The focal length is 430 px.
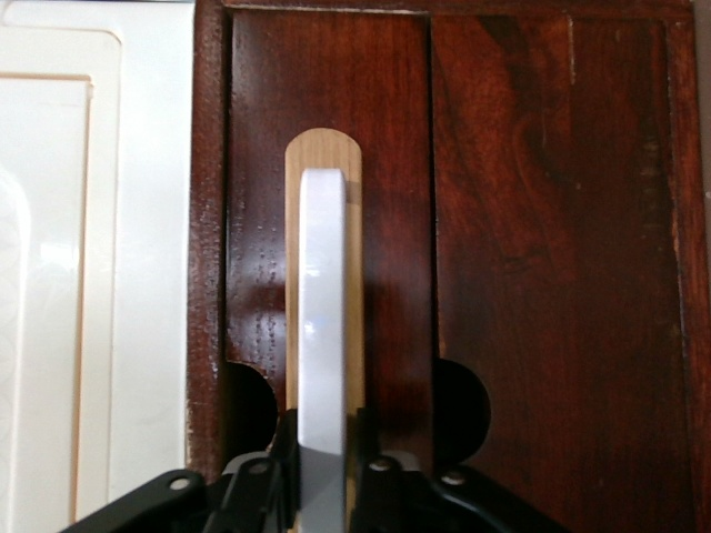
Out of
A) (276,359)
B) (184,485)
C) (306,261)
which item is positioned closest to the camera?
(184,485)

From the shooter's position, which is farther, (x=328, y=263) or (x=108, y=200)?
(x=108, y=200)

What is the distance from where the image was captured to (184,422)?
0.162 metres

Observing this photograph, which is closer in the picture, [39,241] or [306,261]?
[306,261]

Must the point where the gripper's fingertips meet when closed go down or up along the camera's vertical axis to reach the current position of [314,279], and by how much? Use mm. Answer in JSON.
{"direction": "up", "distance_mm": 50}

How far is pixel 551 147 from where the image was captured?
0.167 meters

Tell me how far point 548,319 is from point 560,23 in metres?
0.117

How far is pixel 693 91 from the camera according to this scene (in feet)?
0.555

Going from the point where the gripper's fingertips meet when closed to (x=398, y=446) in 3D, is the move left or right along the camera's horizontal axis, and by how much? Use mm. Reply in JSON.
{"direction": "right", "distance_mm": 27}

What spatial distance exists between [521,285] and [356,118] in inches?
3.56

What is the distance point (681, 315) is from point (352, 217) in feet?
0.438

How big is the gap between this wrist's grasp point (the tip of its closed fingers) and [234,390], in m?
0.036

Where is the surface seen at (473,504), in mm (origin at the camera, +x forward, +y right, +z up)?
(98, 26, -53)

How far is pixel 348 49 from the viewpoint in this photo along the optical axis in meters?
0.167

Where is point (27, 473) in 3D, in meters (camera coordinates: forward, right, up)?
(0.161, -0.124, -0.075)

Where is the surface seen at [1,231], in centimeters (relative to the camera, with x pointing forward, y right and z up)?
(16.4, -13.7, 1.6)

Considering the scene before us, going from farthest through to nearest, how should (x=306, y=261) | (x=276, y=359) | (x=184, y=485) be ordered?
(x=276, y=359) > (x=306, y=261) > (x=184, y=485)

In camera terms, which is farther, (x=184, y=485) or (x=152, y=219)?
(x=152, y=219)

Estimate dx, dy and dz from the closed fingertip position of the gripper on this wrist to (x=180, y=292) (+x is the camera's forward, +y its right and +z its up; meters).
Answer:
(0.001, -0.056, 0.045)

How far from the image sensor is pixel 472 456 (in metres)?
0.161

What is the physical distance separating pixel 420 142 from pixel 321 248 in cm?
6.2

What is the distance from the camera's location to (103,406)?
16.2 cm

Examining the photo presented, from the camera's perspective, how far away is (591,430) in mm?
164

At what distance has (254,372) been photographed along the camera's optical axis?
166mm

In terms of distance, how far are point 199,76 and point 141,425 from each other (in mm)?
135

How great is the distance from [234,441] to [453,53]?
172mm

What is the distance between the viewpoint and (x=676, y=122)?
0.553 feet
